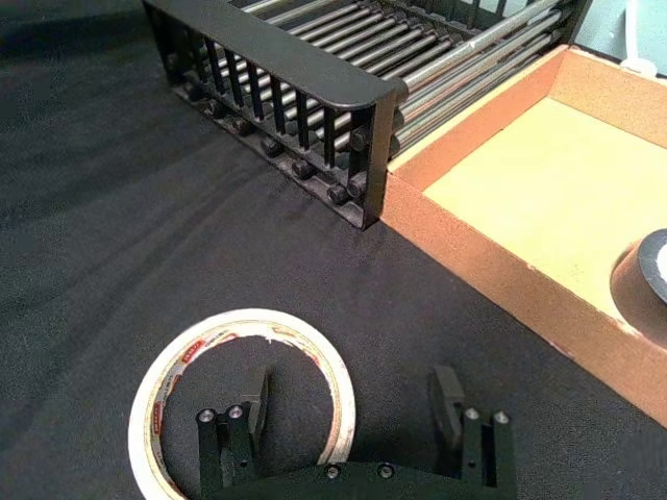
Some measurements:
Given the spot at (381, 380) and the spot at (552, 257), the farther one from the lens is the spot at (552, 257).
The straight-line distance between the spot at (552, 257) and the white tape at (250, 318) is 16.5 cm.
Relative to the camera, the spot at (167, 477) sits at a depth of 15.6 cm.
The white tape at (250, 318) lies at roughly 19.3 cm from the camera.
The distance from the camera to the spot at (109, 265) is 22.5 cm.
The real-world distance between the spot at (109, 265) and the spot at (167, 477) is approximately 12.2 cm.
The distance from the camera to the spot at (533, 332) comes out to 19.8 cm.
